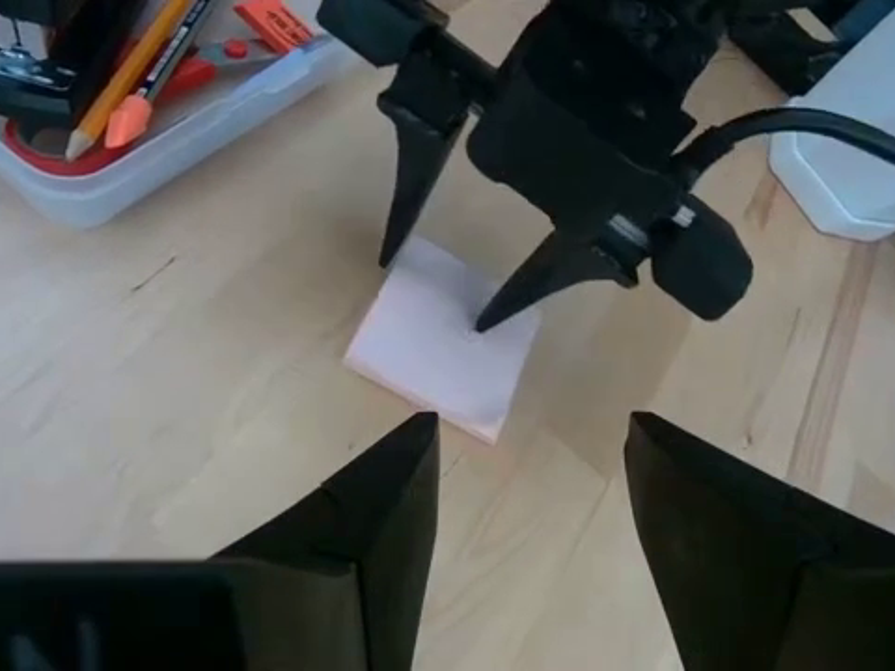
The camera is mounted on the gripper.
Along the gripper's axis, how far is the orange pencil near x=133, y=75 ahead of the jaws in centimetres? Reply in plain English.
Something like 17 cm.

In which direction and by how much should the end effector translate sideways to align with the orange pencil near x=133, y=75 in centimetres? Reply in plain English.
Should be 15 cm to the left.

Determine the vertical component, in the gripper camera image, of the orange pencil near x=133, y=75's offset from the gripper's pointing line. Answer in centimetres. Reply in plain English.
Approximately 7 cm up.

